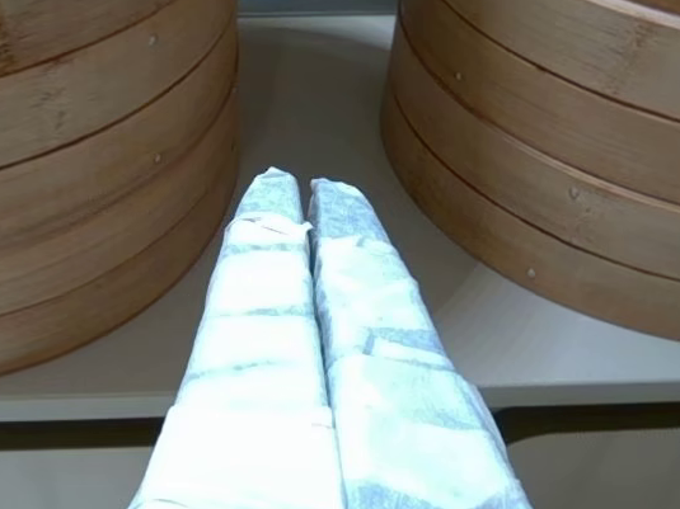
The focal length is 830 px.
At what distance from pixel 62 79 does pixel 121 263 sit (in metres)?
0.09

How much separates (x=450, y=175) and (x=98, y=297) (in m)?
0.15

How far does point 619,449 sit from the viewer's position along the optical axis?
0.35 meters

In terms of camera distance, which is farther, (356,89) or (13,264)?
(356,89)

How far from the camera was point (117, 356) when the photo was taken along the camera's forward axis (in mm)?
311

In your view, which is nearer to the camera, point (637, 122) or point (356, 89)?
point (637, 122)

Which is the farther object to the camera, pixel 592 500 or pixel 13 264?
pixel 592 500

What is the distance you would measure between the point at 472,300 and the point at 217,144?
12.2 centimetres

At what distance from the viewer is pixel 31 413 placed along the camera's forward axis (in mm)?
298

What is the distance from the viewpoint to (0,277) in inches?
10.44

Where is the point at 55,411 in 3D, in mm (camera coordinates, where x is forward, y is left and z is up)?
(299, 107, -59)

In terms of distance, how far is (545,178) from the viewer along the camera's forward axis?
0.32 meters

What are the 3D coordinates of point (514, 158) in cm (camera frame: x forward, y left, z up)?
(32.5, -6.5, 3.7)

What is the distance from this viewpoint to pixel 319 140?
0.40 metres

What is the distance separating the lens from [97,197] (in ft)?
0.88

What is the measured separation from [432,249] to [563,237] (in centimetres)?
5.6

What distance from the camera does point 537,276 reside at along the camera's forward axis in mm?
350

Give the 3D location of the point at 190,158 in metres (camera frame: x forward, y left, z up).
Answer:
(0.303, 0.056, 0.036)

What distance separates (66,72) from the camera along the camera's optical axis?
0.23 meters

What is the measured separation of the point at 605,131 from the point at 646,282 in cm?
7.1

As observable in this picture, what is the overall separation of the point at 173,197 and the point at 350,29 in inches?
8.01
